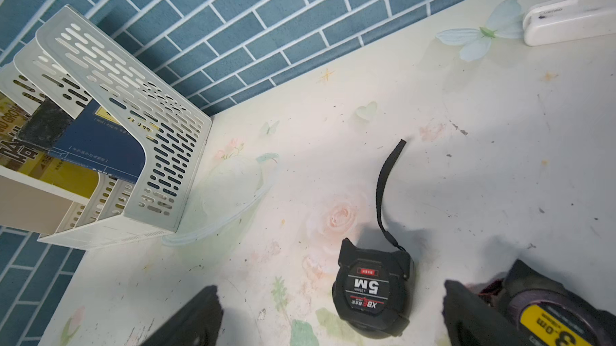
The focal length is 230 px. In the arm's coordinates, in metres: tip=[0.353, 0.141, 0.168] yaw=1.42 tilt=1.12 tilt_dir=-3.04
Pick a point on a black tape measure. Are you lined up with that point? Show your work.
Black tape measure: pixel (374, 298)
Where the gripper would land if lowered vertically: (394, 311)
Error right in the image ≈ -0.016 m
Error up in the image ≈ 0.010 m
Image right, in the arm's axes = (cos(yaw), sin(yaw)) = (cos(1.42), sin(1.42)) = (0.150, 0.989)
Image up, in the arm's axes = (-sin(yaw), cos(yaw)) = (-0.989, 0.150)
Move = error right × image right + error up × image up = -0.016 × (0.150, 0.989) + 0.010 × (-0.989, 0.150) = (-0.012, -0.014) m
Target = tip + move = (0.353, 0.141) + (-0.012, -0.014) = (0.341, 0.127) m
Distance to move = √((-0.012)² + (-0.014)²) = 0.018 m
Lined up (within 0.02 m)? 0.018 < 0.02, so yes
